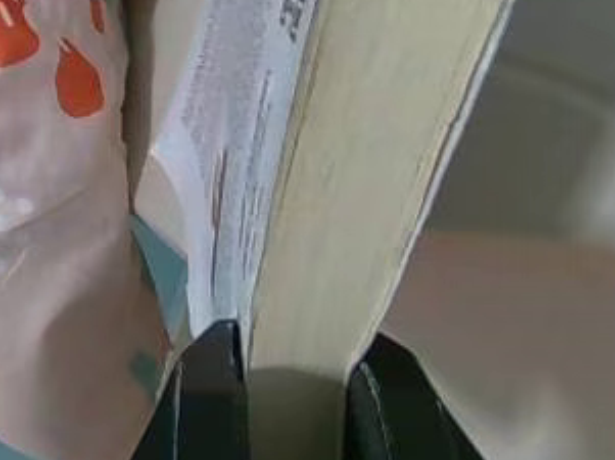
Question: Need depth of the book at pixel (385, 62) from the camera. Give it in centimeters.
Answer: 7 cm

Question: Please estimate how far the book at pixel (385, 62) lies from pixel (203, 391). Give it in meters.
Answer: 0.04 m

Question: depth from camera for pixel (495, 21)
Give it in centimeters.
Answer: 7 cm

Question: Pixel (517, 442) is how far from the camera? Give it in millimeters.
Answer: 169 mm

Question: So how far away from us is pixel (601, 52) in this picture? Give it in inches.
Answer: 6 in

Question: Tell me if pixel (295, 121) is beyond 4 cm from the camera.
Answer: Yes

